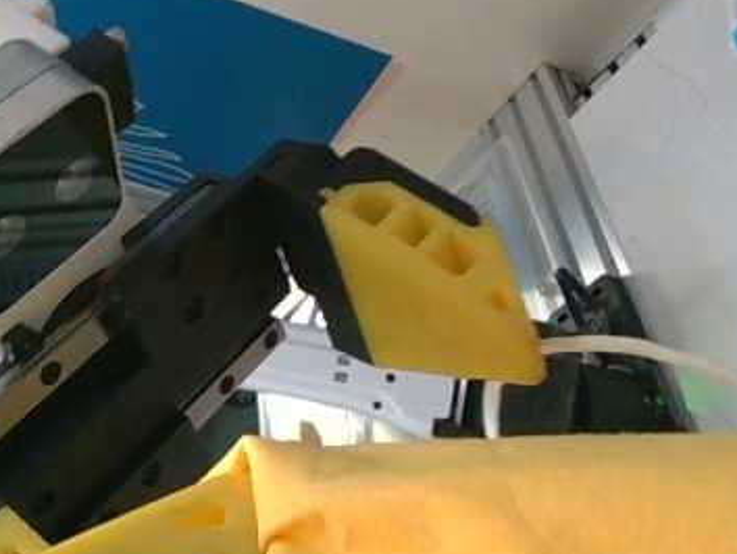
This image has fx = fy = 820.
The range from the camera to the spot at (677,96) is 59.3 centimeters.
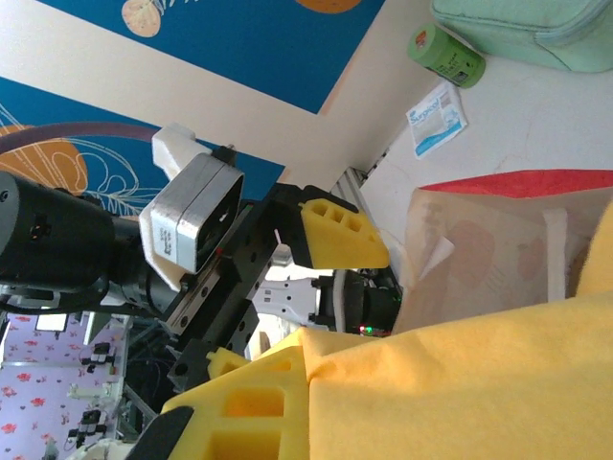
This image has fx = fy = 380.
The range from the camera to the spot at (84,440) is 309.3 centimeters.
